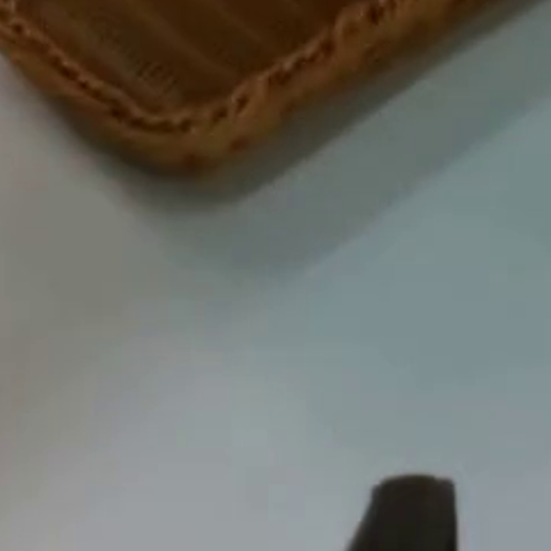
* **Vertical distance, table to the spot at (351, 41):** 0.054 m
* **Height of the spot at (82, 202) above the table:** 0.000 m
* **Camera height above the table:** 0.420 m
